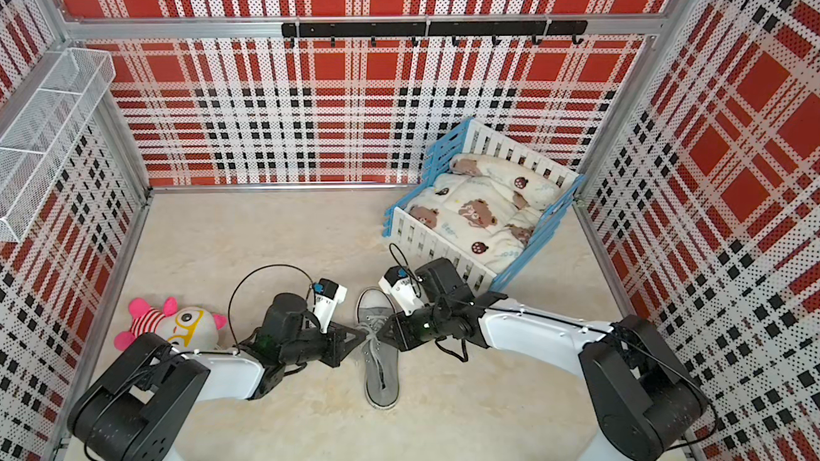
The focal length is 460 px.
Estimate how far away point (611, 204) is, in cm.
114.6
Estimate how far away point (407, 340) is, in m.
0.798
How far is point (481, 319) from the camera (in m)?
0.652
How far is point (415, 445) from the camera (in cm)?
82.6
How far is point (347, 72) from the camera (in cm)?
102.7
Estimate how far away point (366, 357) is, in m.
0.893
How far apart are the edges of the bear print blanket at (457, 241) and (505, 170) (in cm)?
20.6
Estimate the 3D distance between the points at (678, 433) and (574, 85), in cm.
81.3
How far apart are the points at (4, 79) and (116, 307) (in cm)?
49.2
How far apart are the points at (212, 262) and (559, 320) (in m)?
0.781
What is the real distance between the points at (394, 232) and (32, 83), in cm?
78.0
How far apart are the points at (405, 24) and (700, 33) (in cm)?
54.6
